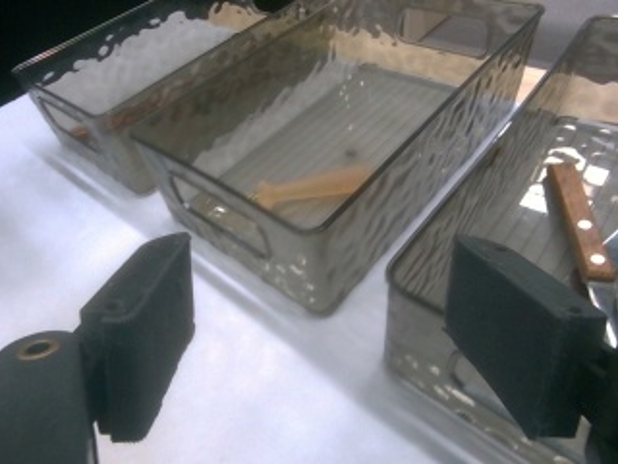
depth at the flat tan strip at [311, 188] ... 0.30 m.
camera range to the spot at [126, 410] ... 0.07 m.
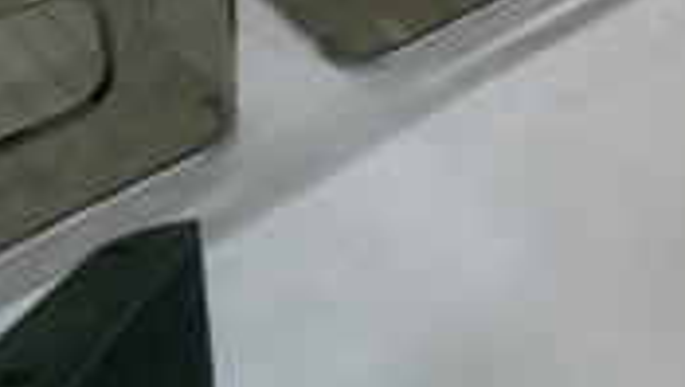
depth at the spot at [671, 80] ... 0.25 m.
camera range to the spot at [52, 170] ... 0.18 m.
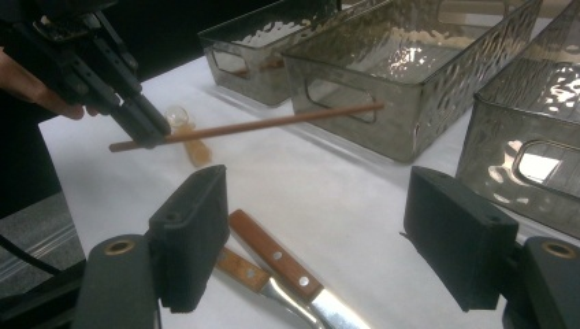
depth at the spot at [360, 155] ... 0.28 m.
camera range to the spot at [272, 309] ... 0.18 m.
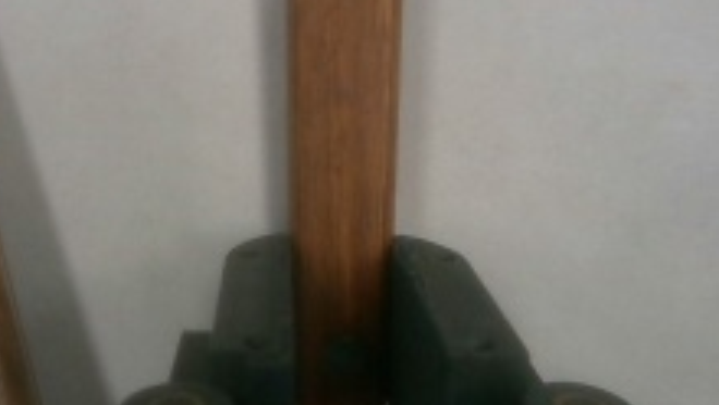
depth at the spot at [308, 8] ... 0.08 m.
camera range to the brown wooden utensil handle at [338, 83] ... 0.09 m.
